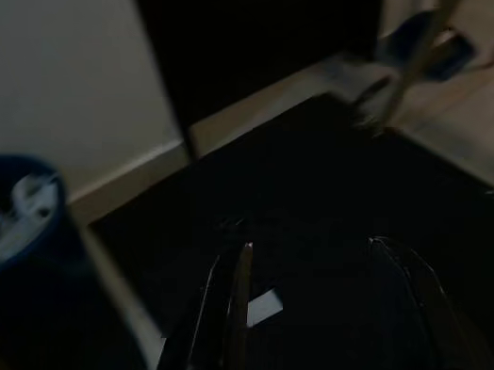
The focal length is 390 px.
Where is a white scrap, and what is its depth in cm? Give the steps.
Location: (264, 307)
Endpoints: (255, 298), (266, 318)
Size in the image = √((266 - 255)² + (318 - 298)²) = 23 px
Actual size ≈ 4.9 cm
Distance = focal length × actual size / size in the image = 390 × 4.9 / 23 = 83.1 cm
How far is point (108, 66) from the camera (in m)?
0.857
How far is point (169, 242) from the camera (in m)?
0.964
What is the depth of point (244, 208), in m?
1.013
